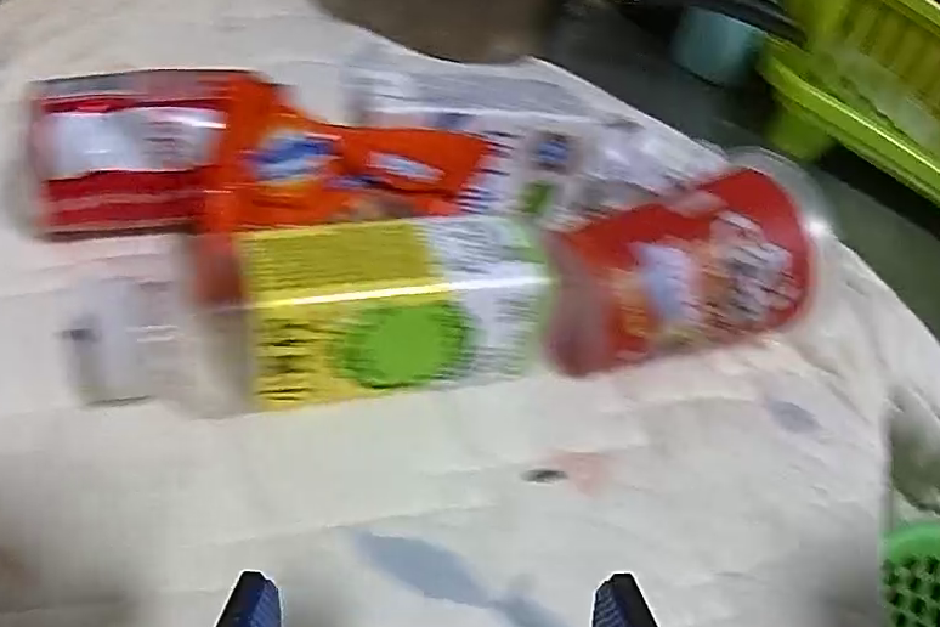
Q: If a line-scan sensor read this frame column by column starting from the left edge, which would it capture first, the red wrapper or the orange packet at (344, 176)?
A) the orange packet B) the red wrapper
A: B)
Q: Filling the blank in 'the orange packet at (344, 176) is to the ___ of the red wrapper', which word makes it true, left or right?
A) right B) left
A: A)
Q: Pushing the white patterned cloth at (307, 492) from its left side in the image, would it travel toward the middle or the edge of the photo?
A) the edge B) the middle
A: B)
